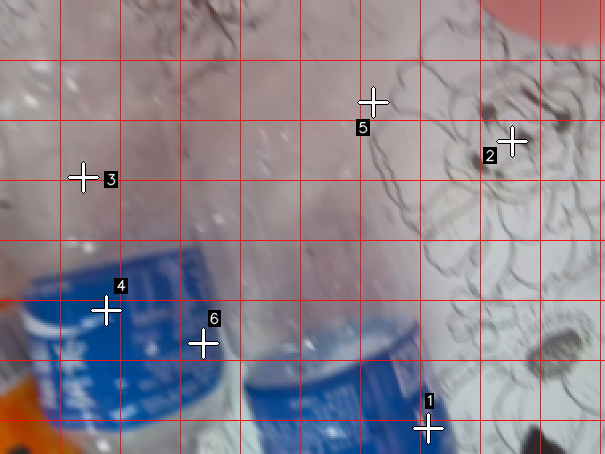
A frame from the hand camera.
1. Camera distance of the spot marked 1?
Approximately 15.8 cm.
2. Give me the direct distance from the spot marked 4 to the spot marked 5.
Approximately 12.8 cm.
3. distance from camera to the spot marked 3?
Approximately 21.5 cm.
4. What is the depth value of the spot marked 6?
Approximately 17.1 cm.
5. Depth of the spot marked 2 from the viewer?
Approximately 20.2 cm.
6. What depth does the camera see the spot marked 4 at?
Approximately 15.1 cm.
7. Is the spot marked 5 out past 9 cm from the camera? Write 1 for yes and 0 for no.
1
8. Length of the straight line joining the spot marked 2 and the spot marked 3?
Approximately 18.3 cm.
